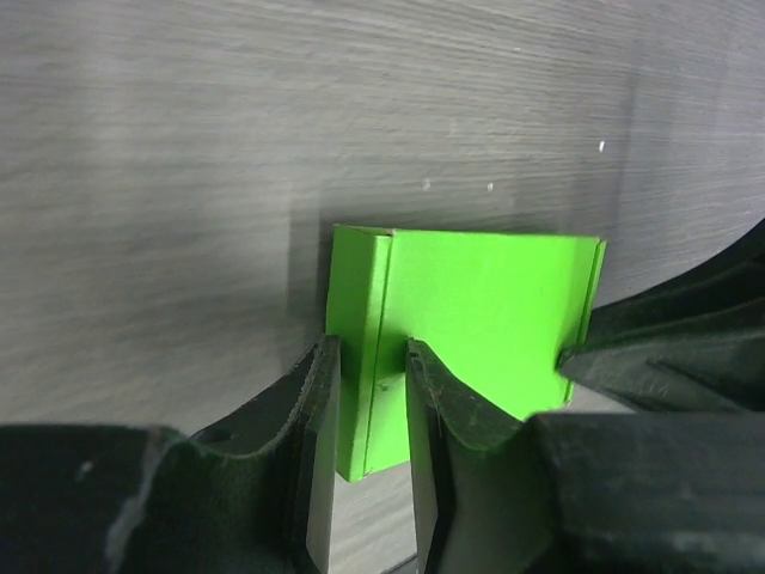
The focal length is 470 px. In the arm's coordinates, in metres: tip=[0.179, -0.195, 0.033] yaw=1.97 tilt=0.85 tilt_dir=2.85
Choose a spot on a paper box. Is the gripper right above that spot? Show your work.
Paper box: pixel (497, 301)
Spot straight below the gripper: (373, 347)
Gap right in the image: about 0.050 m
Gap up in the image: about 0.008 m
Image right, in the arm's axes = (cos(yaw), sin(yaw)) = (cos(1.97), sin(1.97)) = (-0.389, 0.921)
Image up, in the arm's axes = (-sin(yaw), cos(yaw)) = (-0.921, -0.389)
Move = gap right * image right + gap up * image up = 0.050 * (-0.389, 0.921) + 0.008 * (-0.921, -0.389) = (-0.027, 0.043) m
Goal = tip + move = (0.179, -0.195) + (-0.027, 0.043) = (0.152, -0.152) m
Length of the move = sqrt((-0.027)^2 + 0.043^2) = 0.051 m
Lined up (within 0.02 m)? 0.051 >= 0.02, so no
